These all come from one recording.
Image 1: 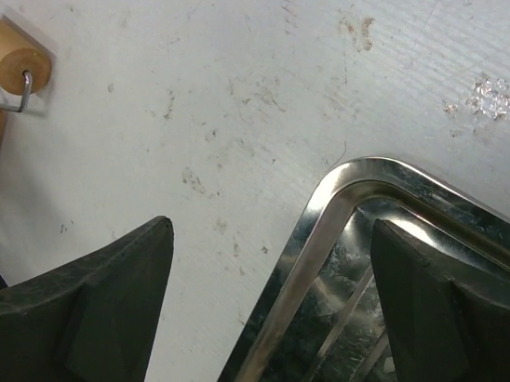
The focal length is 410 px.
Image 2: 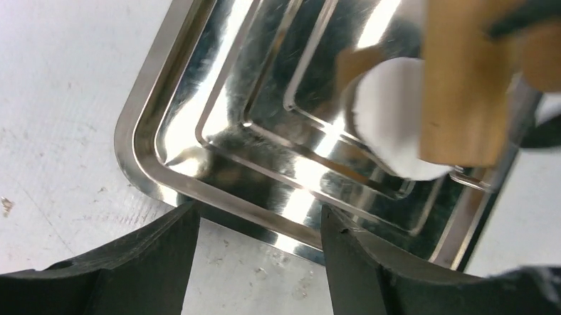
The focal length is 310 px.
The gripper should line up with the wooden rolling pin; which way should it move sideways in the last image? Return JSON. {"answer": "right"}
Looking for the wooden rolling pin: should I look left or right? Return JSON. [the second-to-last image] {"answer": "left"}
